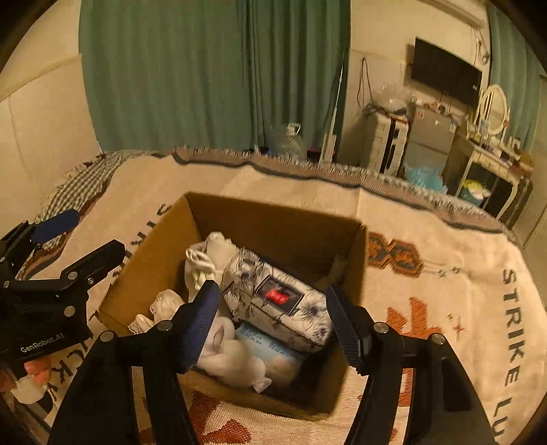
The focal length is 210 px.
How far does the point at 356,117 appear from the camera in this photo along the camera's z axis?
1.617 m

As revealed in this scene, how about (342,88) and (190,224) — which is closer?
(190,224)

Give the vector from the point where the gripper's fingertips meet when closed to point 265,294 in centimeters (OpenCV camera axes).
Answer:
(-0.8, 2.0, 4.9)

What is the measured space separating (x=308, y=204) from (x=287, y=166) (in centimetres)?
13.3

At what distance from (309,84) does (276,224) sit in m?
1.923

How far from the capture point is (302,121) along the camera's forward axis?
6.134ft

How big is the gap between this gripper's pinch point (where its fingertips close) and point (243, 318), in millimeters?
85

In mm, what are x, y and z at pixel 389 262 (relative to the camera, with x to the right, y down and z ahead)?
(180, 50, 289)

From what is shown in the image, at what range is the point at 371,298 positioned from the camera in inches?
9.98

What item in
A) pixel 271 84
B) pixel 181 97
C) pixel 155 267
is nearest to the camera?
pixel 155 267

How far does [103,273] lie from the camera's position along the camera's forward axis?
101mm

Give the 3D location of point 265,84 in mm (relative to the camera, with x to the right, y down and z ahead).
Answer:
(-75, -1395, 1678)

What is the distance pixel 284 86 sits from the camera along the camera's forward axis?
167.5 centimetres

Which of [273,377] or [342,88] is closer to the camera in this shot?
[273,377]

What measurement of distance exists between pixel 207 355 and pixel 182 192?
346mm

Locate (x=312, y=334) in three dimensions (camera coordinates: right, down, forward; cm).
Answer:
(3.2, 8.5, 15.3)

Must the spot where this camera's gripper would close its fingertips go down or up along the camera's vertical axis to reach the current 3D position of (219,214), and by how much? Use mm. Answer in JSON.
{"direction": "up", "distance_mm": 55}

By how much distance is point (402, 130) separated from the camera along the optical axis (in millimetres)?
1198

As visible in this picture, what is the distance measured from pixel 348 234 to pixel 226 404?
0.772 ft

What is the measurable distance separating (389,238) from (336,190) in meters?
0.139

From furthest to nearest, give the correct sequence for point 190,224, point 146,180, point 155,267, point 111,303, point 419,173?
point 419,173
point 146,180
point 190,224
point 155,267
point 111,303

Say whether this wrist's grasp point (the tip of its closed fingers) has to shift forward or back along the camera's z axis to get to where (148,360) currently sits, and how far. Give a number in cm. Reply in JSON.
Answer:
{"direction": "back", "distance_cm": 7.6}

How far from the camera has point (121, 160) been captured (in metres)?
0.553

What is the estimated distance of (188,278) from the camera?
0.737 feet

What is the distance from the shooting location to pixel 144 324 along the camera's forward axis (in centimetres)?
17.5

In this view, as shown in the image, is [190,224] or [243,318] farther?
[190,224]

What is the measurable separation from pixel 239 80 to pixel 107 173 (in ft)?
5.106
